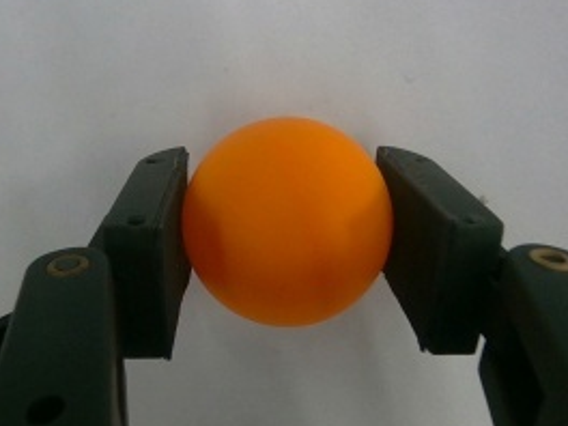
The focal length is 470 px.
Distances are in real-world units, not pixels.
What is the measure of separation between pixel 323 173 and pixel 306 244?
0.013m

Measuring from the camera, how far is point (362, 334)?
11.8cm

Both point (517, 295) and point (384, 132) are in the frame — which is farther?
point (384, 132)

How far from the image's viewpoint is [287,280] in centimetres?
8.5

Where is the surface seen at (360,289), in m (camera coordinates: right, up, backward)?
(0.014, -0.014, -0.091)

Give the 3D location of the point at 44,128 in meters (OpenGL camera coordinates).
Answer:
(-0.058, 0.020, -0.107)

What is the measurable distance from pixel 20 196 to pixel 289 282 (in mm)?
71

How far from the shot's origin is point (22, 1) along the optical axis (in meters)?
0.104

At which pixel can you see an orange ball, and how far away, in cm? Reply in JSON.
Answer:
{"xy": [287, 220], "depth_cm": 8.4}

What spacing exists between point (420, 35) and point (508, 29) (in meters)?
0.021

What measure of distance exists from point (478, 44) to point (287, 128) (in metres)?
0.056

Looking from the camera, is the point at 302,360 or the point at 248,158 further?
the point at 302,360

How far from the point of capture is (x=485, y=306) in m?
0.080

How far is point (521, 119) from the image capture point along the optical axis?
11.5cm

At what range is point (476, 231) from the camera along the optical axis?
0.244ft

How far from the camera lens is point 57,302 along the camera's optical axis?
62 mm

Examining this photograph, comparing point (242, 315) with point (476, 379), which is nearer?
point (242, 315)

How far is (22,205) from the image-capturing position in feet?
0.357
